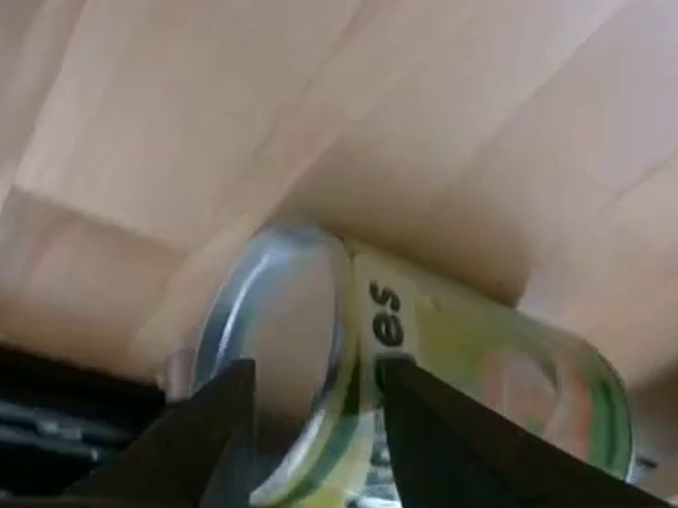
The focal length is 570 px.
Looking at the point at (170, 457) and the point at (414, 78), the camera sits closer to the point at (170, 457).
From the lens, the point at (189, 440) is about 7cm away.
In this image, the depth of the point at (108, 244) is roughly 15cm.
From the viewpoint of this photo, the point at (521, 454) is 7cm away.
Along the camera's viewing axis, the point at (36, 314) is 16cm out.
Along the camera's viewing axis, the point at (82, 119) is 12cm out.
